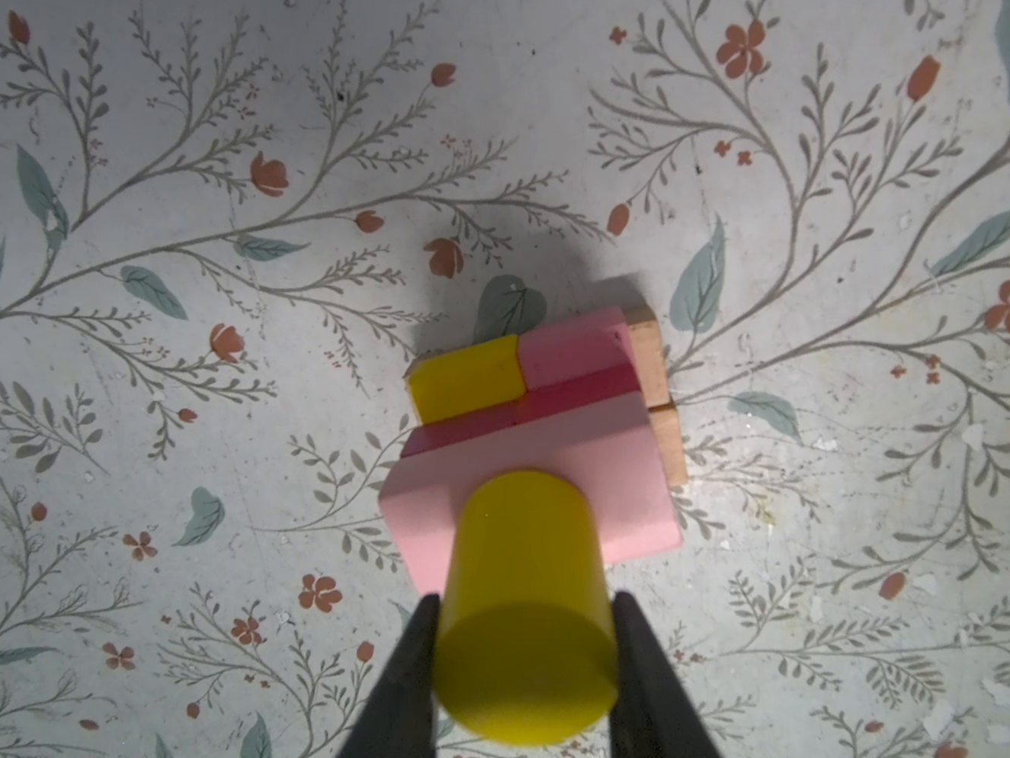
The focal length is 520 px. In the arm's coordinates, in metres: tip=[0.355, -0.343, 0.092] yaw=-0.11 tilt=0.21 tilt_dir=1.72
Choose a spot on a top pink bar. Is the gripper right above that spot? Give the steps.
Top pink bar: pixel (623, 491)
Spot straight below the gripper: (519, 628)
Error right in the picture ≈ 0.020 m
Error up in the picture ≈ 0.016 m
Picture right, in the arm's axes = (cos(yaw), sin(yaw)) = (cos(-0.11), sin(-0.11)) = (0.994, -0.110)
Picture up, in the arm's axes = (-sin(yaw), cos(yaw)) = (0.110, 0.994)
Move = error right · picture right + error up · picture up = 0.020 · (0.994, -0.110) + 0.016 · (0.110, 0.994) = (0.022, 0.014) m
New position = tip + move = (0.355, -0.343) + (0.022, 0.014) = (0.377, -0.329) m
Distance to move = √(0.022² + 0.014²) = 0.026 m
Lined up (within 0.02 m)? 0.026 ≥ 0.02, so no
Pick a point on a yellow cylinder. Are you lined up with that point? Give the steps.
Yellow cylinder: pixel (524, 672)
Spot straight below the gripper: (519, 628)
Error right in the picture ≈ 0.001 m
Error up in the picture ≈ 0.007 m, after correcting for the viewing angle (in raw pixels, the point is below the landing spot)
Picture right, in the arm's axes = (cos(yaw), sin(yaw)) = (cos(-0.11), sin(-0.11)) = (0.994, -0.110)
Picture up, in the arm's axes = (-sin(yaw), cos(yaw)) = (0.110, 0.994)
Move = error right · picture right + error up · picture up = 0.001 · (0.994, -0.110) + 0.007 · (0.110, 0.994) = (0.002, 0.007) m
New position = tip + move = (0.355, -0.343) + (0.002, 0.007) = (0.357, -0.336) m
Distance to move = √(0.002² + 0.007²) = 0.007 m
Lined up (within 0.02 m)? 0.007 < 0.02, so yes
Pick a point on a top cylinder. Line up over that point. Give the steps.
Top cylinder: pixel (520, 579)
Spot straight below the gripper: (519, 628)
Error right in the picture ≈ 0.001 m
Error up in the picture ≈ 0.018 m
Picture right, in the arm's axes = (cos(yaw), sin(yaw)) = (cos(-0.11), sin(-0.11)) = (0.994, -0.110)
Picture up, in the arm's axes = (-sin(yaw), cos(yaw)) = (0.110, 0.994)
Move = error right · picture right + error up · picture up = 0.001 · (0.994, -0.110) + 0.018 · (0.110, 0.994) = (0.003, 0.018) m
New position = tip + move = (0.355, -0.343) + (0.003, 0.018) = (0.358, -0.325) m
Distance to move = √(0.003² + 0.018²) = 0.018 m
Lined up to begin with (within 0.02 m)? 0.018 < 0.02, so yes
